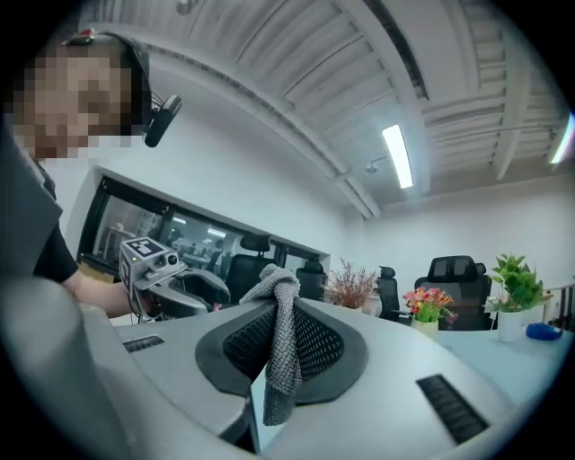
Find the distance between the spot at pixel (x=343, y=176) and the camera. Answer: 203 cm
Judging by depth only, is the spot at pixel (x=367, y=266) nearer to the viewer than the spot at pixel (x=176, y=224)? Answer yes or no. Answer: no
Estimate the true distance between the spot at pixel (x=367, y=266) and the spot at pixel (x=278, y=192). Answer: 250 cm
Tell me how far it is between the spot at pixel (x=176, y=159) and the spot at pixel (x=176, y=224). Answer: 80 cm
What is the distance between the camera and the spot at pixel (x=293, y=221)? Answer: 230 cm
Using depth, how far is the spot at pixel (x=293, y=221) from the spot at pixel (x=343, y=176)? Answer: 112 cm
